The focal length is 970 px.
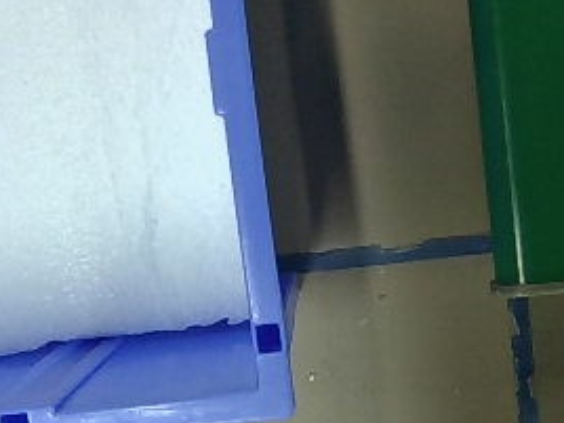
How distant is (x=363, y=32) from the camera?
46.8 cm

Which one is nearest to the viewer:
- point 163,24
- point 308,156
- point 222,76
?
point 222,76

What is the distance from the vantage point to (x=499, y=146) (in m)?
0.409

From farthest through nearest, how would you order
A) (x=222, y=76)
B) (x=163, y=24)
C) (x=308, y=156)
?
(x=308, y=156)
(x=163, y=24)
(x=222, y=76)

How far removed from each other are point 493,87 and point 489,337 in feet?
0.438

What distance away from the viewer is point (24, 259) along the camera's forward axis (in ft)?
1.476

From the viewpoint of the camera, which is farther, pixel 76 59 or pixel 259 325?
pixel 76 59

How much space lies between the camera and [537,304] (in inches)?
18.66

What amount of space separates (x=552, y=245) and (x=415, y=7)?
0.135 metres

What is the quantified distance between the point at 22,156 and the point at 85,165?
1.16 inches

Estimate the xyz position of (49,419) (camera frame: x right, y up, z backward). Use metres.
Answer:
(-0.084, -0.075, -0.348)

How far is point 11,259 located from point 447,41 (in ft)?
0.754

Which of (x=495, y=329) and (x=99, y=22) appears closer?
(x=99, y=22)

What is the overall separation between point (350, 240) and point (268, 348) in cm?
13.8

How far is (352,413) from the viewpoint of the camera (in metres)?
0.481

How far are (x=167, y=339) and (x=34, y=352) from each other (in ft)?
0.204

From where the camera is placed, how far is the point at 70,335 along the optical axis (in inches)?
17.83

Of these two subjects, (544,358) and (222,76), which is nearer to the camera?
(222,76)

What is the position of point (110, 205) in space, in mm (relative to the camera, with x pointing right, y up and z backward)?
(-79, 3, -447)

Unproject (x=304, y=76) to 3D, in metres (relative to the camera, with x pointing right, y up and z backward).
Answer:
(0.011, 0.065, -0.471)

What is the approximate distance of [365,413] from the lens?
18.93 inches

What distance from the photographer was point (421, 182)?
1.549 feet

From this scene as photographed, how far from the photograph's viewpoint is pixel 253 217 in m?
0.347
